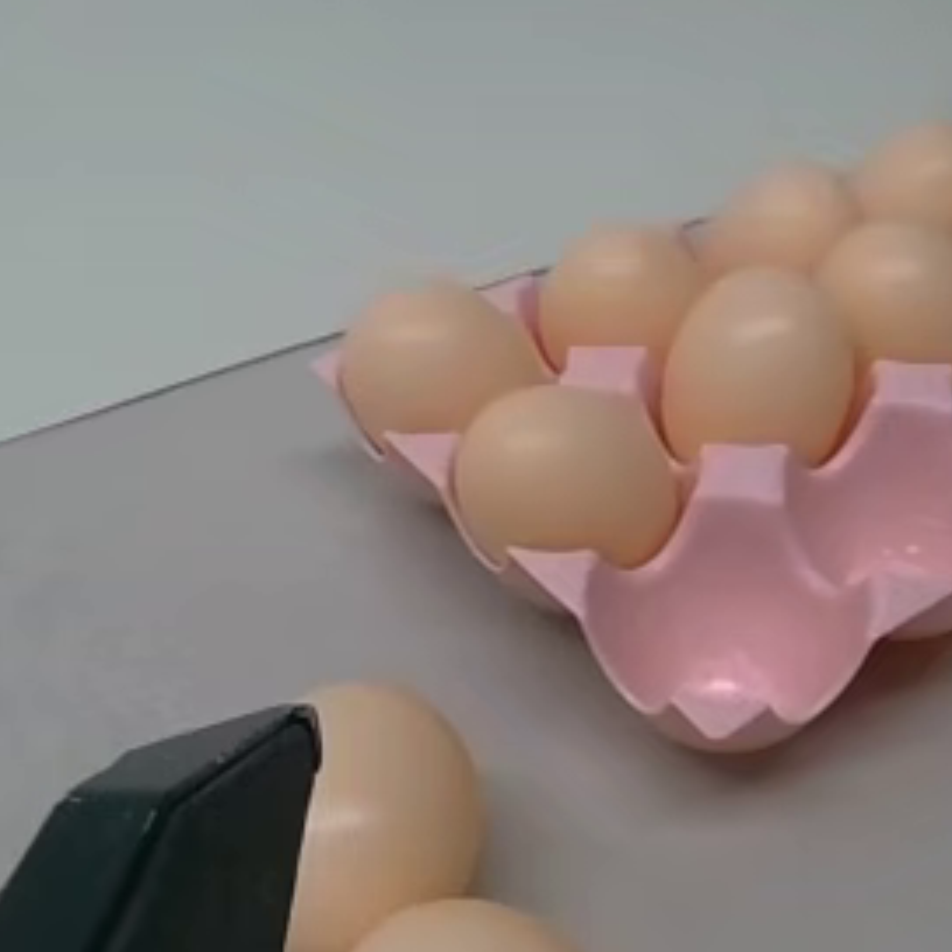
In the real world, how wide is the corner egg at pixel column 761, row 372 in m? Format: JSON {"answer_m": 0.038}
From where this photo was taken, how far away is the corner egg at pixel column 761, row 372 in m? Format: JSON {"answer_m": 0.268}
